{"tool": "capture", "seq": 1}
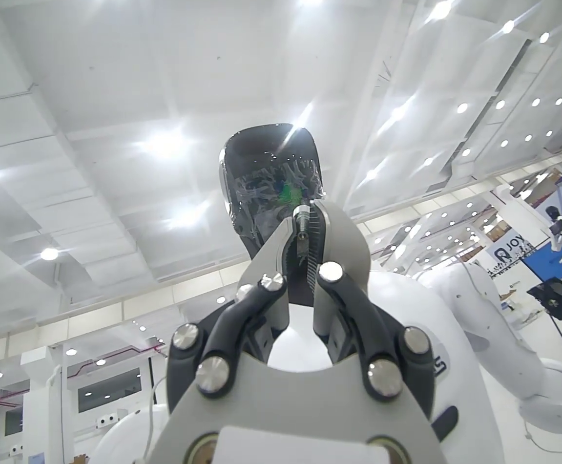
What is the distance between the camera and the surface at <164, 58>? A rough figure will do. ~2.8 m
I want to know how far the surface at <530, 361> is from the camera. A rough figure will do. ~0.4 m
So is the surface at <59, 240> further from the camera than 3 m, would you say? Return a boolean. true
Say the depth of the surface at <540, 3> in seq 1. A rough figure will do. ~2.9 m
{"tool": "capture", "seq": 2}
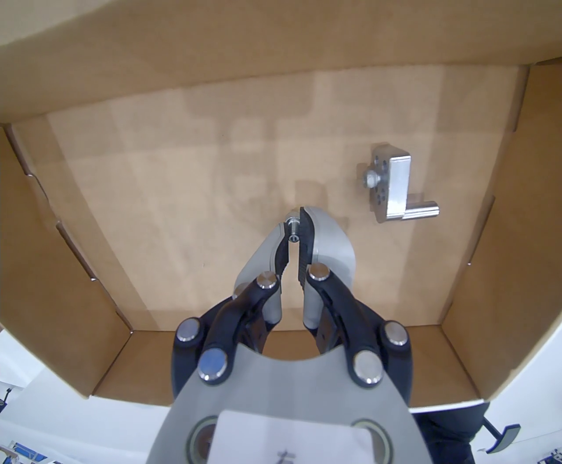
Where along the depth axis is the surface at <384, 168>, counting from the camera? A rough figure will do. ~0.1 m
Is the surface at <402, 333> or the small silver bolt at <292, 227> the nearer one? the surface at <402, 333>
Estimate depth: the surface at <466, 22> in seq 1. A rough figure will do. ~3.0 m
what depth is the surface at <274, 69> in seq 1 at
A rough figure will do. ~3.1 m
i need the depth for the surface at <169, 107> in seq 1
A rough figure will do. ~3.2 m
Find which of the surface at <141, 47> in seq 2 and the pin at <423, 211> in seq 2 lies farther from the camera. the pin at <423, 211> in seq 2
